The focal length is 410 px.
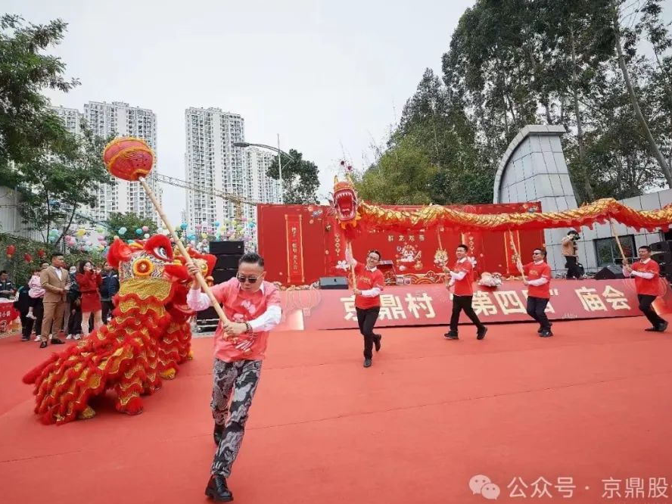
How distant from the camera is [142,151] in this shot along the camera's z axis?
3269 millimetres

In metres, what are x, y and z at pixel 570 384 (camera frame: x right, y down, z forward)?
(2.19, 1.24, 4.05)

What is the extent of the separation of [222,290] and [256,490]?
3.94ft

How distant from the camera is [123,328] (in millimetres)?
3706

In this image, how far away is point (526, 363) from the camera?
16.1 feet

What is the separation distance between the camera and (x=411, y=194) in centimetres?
2219

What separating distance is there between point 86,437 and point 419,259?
12.1 m

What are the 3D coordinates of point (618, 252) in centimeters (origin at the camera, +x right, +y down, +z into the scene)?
(812, 1, 1244)

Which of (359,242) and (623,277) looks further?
(359,242)

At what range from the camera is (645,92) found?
1922cm

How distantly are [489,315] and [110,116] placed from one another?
109 ft

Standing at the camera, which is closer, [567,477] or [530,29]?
[567,477]

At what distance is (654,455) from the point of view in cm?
251

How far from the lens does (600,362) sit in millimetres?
4894

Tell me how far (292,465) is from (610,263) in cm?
1312

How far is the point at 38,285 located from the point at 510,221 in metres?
9.56

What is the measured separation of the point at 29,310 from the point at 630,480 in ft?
31.5

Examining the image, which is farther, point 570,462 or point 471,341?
point 471,341

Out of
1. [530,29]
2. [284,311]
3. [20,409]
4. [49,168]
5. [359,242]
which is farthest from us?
[530,29]

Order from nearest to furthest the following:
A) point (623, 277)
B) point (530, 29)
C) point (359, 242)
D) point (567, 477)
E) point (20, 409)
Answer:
point (567, 477)
point (20, 409)
point (623, 277)
point (359, 242)
point (530, 29)

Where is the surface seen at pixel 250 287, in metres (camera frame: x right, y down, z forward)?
(-0.55, 0.22, 2.59)

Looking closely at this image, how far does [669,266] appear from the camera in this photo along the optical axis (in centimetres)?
952

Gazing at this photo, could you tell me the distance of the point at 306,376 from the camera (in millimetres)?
4528
